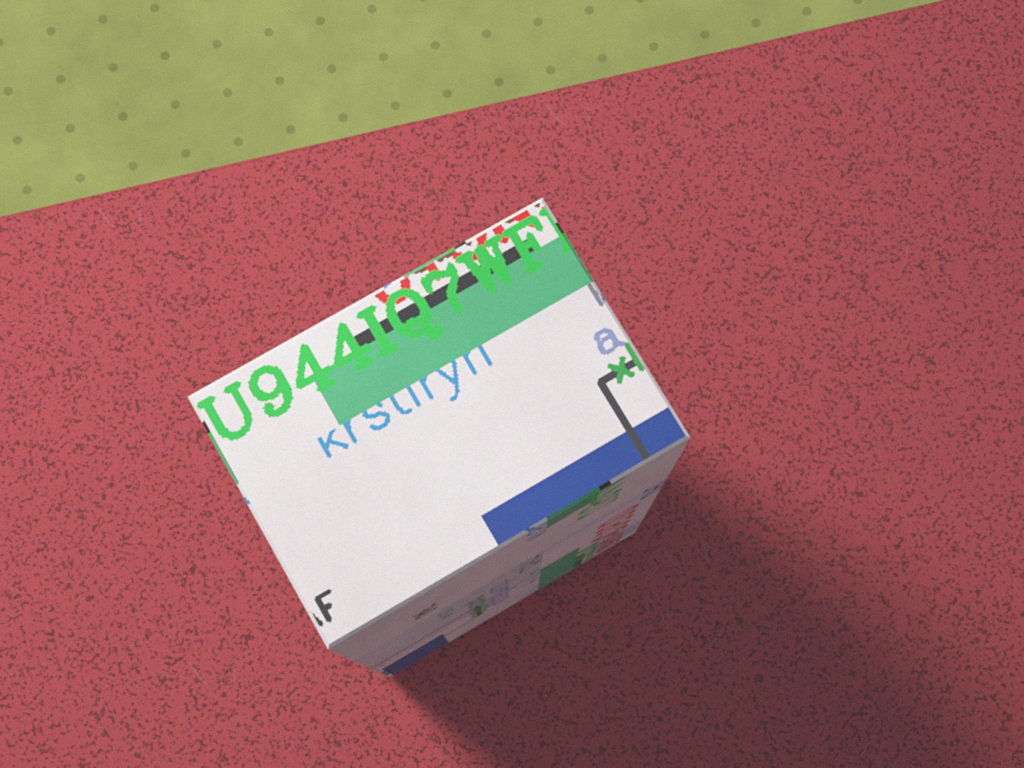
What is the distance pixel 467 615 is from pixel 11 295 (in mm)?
201

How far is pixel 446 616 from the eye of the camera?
1.472ft

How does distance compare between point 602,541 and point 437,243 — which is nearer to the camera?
point 602,541

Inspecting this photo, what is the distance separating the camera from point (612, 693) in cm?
53.7

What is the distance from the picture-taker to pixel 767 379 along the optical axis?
0.558m

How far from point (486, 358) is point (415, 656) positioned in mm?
170

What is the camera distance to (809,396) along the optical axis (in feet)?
1.827

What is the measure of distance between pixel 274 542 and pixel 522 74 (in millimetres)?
942

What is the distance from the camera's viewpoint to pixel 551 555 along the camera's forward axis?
17.86 inches

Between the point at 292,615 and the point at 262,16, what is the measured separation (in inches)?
32.51

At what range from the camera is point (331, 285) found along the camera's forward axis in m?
0.565

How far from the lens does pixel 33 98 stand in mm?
1264

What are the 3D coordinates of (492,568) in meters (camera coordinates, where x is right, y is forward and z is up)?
(-0.005, 0.398, -0.044)

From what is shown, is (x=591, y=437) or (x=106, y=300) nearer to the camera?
(x=591, y=437)

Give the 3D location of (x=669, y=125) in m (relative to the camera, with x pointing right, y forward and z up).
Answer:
(0.054, 0.577, 0.089)

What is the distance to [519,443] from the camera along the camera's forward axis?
0.371m

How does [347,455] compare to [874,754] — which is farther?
[874,754]
